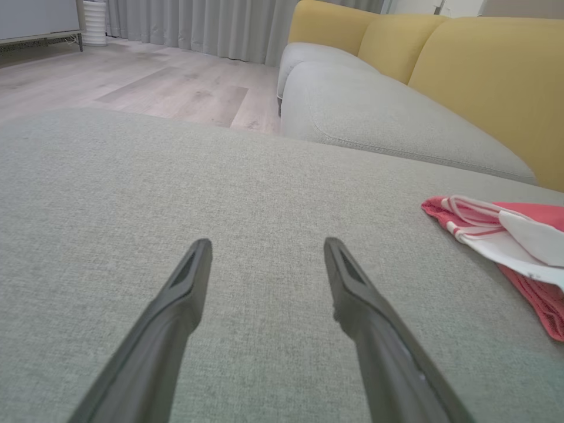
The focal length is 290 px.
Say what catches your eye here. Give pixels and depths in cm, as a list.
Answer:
- white ribbed cylinder [94, 22]: 252.9 cm
- sofa [389, 111]: 75.5 cm
- pale wooden plank floor [66, 76]: 172.4 cm

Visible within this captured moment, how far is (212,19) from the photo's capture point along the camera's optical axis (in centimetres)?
318.0

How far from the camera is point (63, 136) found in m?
0.303

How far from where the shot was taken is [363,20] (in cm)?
244.7

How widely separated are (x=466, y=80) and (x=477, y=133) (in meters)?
0.447

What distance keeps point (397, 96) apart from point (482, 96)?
0.936 feet

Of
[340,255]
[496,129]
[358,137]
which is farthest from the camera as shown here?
[496,129]

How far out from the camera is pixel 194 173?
273 mm

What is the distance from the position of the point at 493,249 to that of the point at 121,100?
178.8 cm

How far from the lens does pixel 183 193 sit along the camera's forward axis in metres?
0.241

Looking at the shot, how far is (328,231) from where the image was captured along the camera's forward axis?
9.22 inches

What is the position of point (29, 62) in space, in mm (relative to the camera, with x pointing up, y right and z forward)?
(1023, -1719, 1835)

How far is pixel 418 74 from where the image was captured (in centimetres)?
147.3

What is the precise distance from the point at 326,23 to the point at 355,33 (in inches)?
10.23

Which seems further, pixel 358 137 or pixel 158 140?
pixel 358 137

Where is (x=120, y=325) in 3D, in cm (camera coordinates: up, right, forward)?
(-6.0, -8.5, 14.2)

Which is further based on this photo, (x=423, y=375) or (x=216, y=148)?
(x=216, y=148)

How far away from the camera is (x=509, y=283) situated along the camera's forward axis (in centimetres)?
22.4
